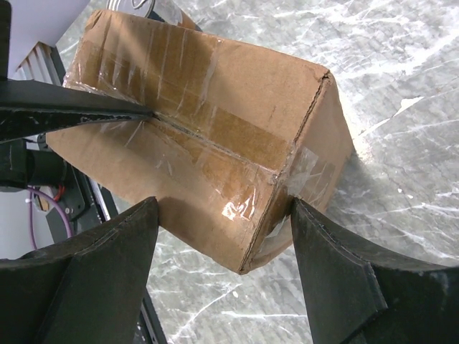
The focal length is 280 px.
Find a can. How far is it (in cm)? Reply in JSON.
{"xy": [156, 12], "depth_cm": 32.3}
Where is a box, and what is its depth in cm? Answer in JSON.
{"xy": [247, 135], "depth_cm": 12.9}
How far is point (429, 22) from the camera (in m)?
0.287
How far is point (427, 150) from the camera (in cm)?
27.9
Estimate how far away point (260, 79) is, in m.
0.128
